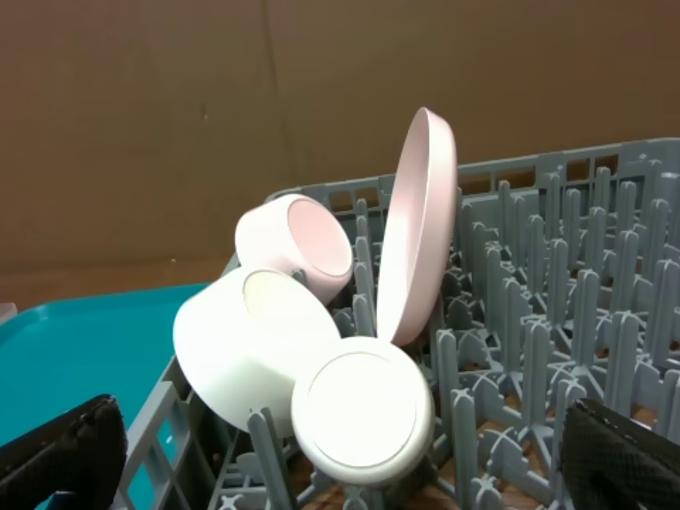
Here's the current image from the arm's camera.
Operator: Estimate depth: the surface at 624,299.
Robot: 37.7cm
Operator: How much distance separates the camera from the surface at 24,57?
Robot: 58.9cm
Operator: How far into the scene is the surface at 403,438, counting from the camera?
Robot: 19.0cm
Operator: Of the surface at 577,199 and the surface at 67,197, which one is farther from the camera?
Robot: the surface at 67,197
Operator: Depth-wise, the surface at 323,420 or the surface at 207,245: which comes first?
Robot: the surface at 323,420
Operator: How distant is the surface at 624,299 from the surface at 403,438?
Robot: 28.4cm
